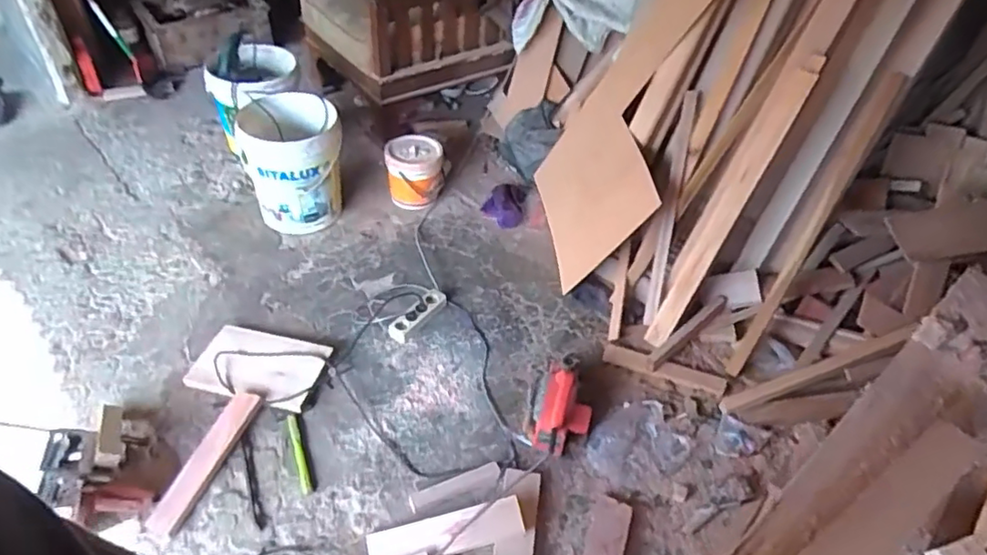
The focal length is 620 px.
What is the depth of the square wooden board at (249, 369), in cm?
164.5
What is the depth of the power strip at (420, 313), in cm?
182.6
